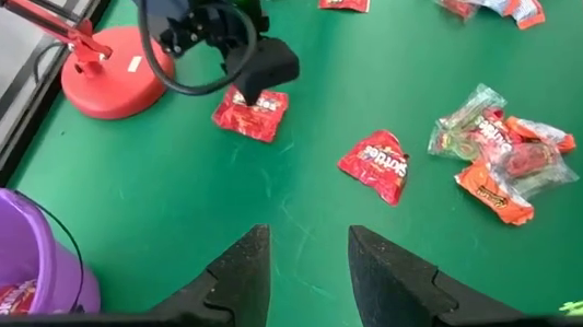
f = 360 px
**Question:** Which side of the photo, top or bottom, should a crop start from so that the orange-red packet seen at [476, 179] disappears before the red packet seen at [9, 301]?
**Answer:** Top

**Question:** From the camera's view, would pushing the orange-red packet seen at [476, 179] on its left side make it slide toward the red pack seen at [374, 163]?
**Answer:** No

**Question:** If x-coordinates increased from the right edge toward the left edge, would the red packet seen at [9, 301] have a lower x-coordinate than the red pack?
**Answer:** No

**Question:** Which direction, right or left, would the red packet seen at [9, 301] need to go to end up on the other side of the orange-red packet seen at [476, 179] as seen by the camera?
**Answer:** Right

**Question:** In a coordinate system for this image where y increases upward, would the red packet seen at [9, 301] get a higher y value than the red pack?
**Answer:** No

